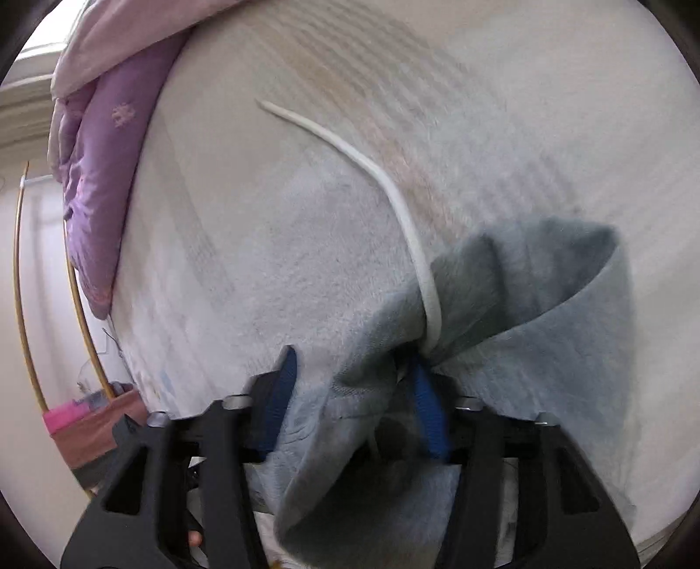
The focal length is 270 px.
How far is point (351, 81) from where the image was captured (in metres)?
0.121

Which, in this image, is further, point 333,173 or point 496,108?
point 333,173

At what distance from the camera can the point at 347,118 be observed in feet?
0.420

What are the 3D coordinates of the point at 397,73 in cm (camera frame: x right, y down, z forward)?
(2.6, -11.2, 10.9)

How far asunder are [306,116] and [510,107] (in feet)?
0.372

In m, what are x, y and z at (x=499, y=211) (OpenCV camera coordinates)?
(0.069, -0.034, 0.107)

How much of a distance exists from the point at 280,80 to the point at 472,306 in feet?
0.589

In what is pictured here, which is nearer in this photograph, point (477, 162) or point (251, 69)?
point (477, 162)

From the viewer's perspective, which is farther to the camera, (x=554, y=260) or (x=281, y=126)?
(x=281, y=126)

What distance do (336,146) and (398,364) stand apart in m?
0.116

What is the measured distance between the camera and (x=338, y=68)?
0.121 metres

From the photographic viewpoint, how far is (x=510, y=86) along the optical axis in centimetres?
8.5

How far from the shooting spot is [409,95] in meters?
0.110

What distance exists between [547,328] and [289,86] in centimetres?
20.2

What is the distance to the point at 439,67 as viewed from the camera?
9.8cm

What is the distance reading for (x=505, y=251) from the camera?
4.07 inches

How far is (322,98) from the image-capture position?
130 millimetres

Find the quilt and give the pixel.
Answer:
(105,175)

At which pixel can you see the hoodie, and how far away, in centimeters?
[547,307], 10.0 centimeters

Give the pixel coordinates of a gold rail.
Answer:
[18, 307]
